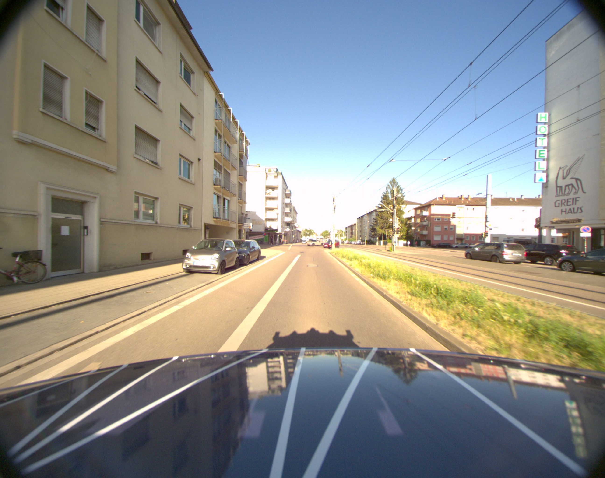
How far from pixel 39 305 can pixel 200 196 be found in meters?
11.8

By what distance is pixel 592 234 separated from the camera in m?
22.5

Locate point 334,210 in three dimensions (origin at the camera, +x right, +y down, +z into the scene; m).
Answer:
(4.02, -4.05, 28.05)

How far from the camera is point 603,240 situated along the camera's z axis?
2154cm

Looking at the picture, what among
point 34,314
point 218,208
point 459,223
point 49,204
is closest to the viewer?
point 34,314

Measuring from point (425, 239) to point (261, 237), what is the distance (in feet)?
149

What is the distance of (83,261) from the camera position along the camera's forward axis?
787 centimetres

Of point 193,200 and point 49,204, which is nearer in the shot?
point 49,204

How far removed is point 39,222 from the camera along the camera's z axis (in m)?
6.45

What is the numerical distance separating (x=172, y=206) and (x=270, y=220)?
4381 centimetres

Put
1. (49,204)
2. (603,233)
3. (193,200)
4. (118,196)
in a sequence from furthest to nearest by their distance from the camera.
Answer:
(603,233), (193,200), (118,196), (49,204)

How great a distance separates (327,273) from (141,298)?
637 centimetres

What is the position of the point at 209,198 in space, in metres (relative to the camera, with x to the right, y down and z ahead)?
(-7.56, -3.44, 17.02)

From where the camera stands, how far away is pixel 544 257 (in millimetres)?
15575

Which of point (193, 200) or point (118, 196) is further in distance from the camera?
point (193, 200)

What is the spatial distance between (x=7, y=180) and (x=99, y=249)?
325 centimetres

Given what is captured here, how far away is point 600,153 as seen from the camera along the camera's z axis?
19428 mm

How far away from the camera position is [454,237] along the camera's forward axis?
60054 mm

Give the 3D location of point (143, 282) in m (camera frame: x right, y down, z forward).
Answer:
(-5.64, 1.45, 7.49)

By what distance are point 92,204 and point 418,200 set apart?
274 feet

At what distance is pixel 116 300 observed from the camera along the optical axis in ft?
18.7

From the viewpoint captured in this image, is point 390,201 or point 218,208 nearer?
point 218,208

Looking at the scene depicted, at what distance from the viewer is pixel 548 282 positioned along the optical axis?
7.74 metres
